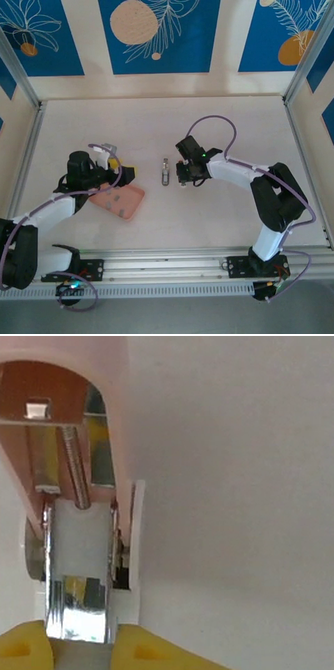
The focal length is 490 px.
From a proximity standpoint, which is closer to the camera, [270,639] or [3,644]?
[3,644]

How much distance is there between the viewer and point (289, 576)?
133 millimetres

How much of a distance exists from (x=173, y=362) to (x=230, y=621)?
0.068 metres

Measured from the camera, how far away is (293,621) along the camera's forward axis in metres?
0.134

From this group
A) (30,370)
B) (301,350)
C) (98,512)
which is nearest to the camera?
(30,370)

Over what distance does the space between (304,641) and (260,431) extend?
5.5cm

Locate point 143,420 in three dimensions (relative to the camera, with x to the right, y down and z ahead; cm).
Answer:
(-0.6, -2.1, 12.7)

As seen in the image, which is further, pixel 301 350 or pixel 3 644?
pixel 301 350

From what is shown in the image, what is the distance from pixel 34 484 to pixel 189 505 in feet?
0.165

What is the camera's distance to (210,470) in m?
0.129

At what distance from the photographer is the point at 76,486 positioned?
94mm

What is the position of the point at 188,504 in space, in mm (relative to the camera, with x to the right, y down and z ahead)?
(5, 0, 130)

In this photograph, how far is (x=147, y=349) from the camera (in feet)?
0.410

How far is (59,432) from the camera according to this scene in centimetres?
7.7

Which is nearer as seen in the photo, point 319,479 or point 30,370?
point 30,370

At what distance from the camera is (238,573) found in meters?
0.132

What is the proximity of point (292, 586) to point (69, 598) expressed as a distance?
60 millimetres

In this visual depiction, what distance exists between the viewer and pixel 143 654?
0.083m

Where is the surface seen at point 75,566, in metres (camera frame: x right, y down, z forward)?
(-0.019, 0.013, 0.103)

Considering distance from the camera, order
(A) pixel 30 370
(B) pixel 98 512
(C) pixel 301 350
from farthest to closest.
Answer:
(C) pixel 301 350 → (B) pixel 98 512 → (A) pixel 30 370

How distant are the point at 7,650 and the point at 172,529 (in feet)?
0.202

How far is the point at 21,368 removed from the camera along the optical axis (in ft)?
0.210

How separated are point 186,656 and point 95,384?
0.046 metres
